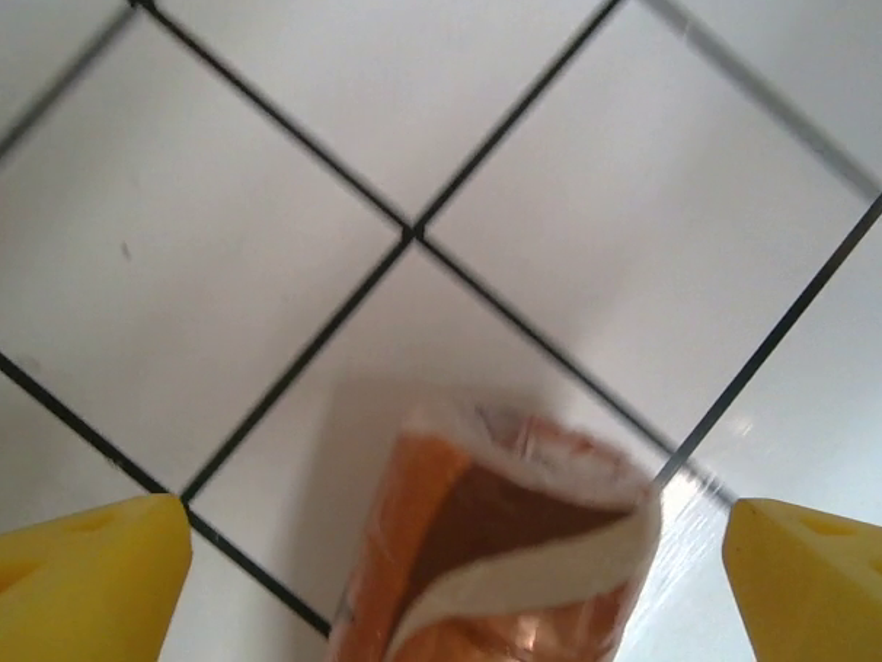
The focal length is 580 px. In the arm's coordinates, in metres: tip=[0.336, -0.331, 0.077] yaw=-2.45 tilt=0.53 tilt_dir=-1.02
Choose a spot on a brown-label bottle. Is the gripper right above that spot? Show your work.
Brown-label bottle: pixel (495, 546)
Where the gripper would land: (454, 516)
Gap right in the picture ≈ 0.007 m
Gap up in the picture ≈ -0.006 m
Picture right, in the arm's axes = (cos(yaw), sin(yaw)) = (cos(-2.45), sin(-2.45)) = (-0.770, -0.638)
Picture up, in the arm's axes = (-sin(yaw), cos(yaw)) = (0.638, -0.770)
Move = gap right × picture right + gap up × picture up = 0.007 × (-0.770, -0.638) + (-0.006) × (0.638, -0.770) = (-0.009, 0.000) m
New position = tip + move = (0.336, -0.331) + (-0.009, 0.000) = (0.327, -0.331) m
Distance to move = √((-0.009)² + 0.000²) = 0.009 m
Lined up (within 0.02 m)? 0.009 < 0.02, so yes
